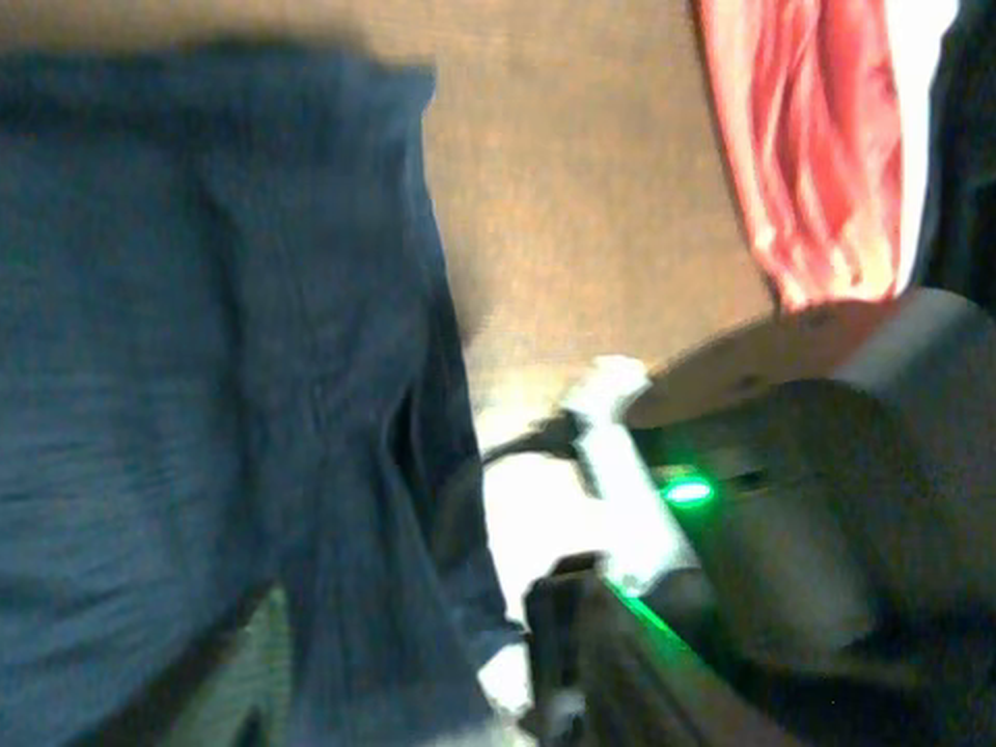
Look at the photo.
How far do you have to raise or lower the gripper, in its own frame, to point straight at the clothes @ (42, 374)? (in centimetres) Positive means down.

2.6

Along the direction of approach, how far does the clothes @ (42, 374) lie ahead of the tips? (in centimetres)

13.0

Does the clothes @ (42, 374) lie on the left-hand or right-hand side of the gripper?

left

